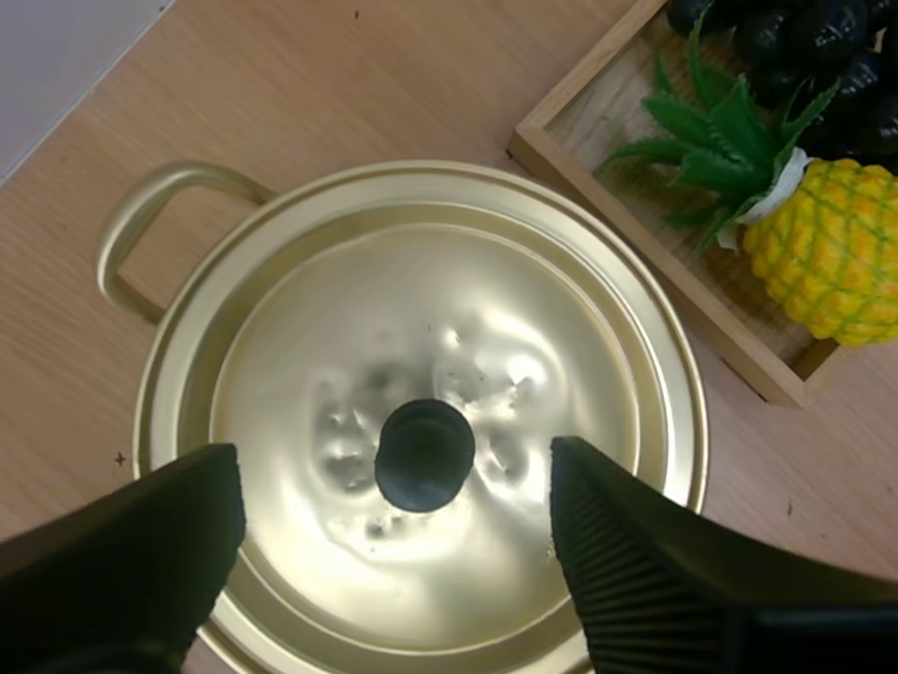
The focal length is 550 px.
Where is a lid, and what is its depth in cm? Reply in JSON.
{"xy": [387, 287], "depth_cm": 16.6}
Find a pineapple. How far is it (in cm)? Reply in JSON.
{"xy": [818, 218], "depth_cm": 17.8}
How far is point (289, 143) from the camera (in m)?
0.233
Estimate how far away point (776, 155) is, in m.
0.188
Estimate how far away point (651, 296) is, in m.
0.166
